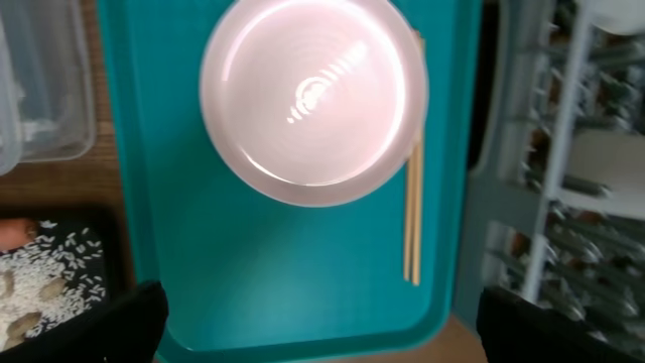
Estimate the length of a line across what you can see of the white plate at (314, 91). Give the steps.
Real size: about 18.9 cm
Edge pixels: (201, 103), (426, 103)
Size in the image = 426 - 201 = 225 px
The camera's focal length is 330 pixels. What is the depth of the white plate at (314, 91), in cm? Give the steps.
Depth = focal length * real size / size in the image = 330 * 18.9 / 225 = 27.7 cm
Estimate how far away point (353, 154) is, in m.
0.299
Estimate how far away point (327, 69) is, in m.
0.281
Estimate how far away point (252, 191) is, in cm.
29.8
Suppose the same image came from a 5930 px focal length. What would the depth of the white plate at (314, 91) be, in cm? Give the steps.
Depth = focal length * real size / size in the image = 5930 * 18.9 / 225 = 498.1 cm
